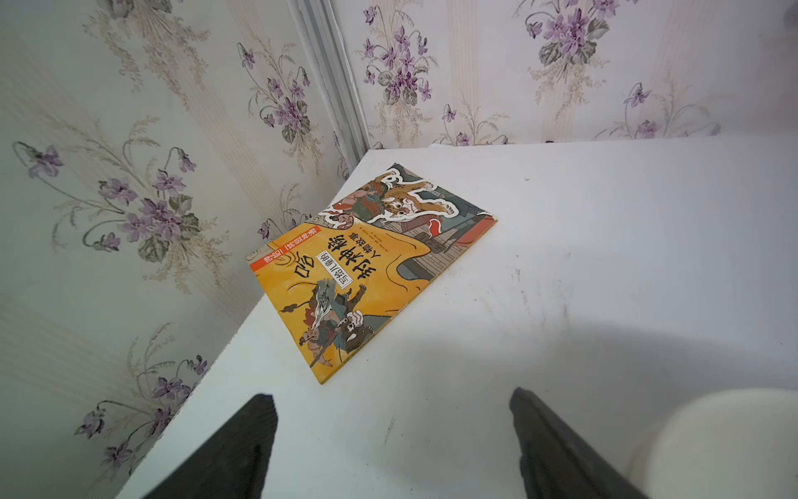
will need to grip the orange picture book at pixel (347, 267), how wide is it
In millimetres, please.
roughly 228 millimetres

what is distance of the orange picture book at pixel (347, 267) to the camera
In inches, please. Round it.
It's 12 inches away.

